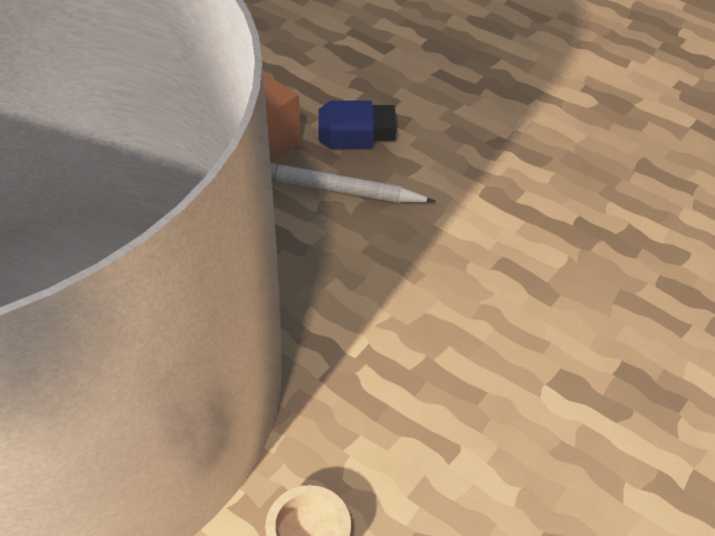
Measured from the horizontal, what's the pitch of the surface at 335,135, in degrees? 88
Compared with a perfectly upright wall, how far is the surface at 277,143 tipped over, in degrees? 0
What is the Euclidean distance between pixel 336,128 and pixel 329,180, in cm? 3.1
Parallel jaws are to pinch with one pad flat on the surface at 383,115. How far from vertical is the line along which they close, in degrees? 0
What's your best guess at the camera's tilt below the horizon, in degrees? 50
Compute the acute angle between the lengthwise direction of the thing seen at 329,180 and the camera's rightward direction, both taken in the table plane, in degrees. 14
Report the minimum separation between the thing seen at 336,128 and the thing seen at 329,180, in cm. 2.2
